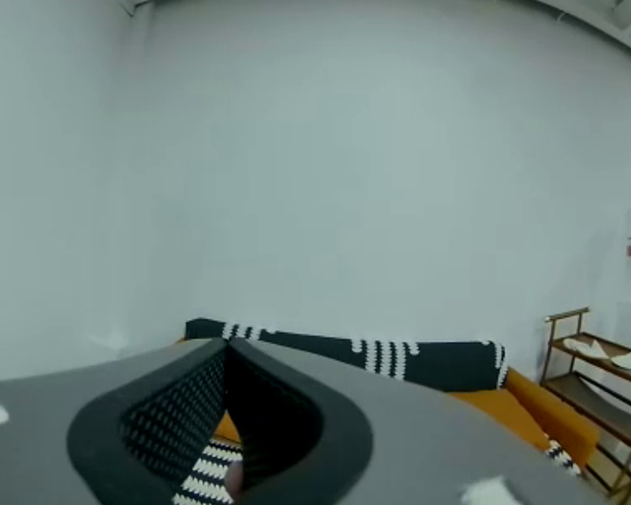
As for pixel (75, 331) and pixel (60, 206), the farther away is pixel (75, 331).
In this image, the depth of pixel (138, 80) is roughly 106.2 centimetres.
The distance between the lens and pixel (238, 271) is 117.4 centimetres.
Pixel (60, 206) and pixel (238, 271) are 97.4 centimetres apart.
